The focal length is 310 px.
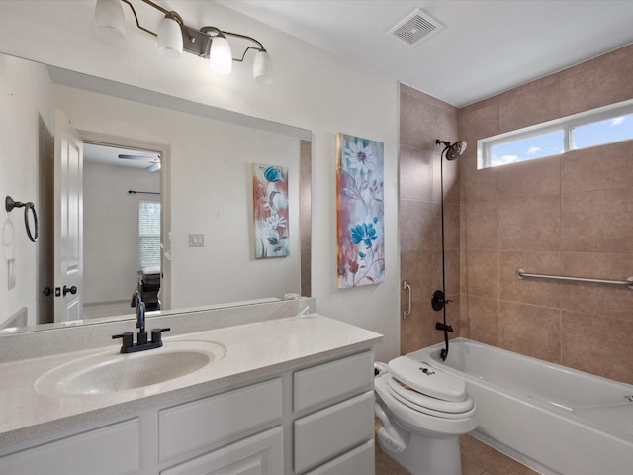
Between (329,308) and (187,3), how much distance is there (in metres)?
1.72

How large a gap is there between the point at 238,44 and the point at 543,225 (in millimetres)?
2335

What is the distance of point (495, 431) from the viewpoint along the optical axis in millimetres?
1854

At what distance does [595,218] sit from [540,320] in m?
0.80

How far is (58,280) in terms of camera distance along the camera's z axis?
120cm

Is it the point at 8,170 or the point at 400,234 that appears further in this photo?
the point at 400,234

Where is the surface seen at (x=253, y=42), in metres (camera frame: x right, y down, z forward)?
(-0.32, -0.99, 1.58)

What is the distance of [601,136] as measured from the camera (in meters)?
2.07

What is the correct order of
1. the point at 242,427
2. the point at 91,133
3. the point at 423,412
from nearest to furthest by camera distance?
the point at 242,427
the point at 91,133
the point at 423,412

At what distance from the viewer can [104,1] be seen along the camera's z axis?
1132 millimetres

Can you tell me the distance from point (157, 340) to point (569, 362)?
2588 millimetres

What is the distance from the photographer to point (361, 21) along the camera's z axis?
1660 mm

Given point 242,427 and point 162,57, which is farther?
point 162,57

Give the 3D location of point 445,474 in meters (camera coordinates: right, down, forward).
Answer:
(0.65, 1.19, 1.56)

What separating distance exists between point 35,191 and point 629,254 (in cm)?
306

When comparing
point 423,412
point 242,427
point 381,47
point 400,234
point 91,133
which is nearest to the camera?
point 242,427

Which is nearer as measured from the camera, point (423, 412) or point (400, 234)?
point (423, 412)

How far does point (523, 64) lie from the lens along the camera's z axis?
210cm

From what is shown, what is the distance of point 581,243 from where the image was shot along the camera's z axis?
81.9 inches

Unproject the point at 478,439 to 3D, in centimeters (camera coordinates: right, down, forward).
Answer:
(102, 127, 195)

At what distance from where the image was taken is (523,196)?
236cm

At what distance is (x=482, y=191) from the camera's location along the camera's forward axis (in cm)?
262

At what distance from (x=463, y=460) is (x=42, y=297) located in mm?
2234
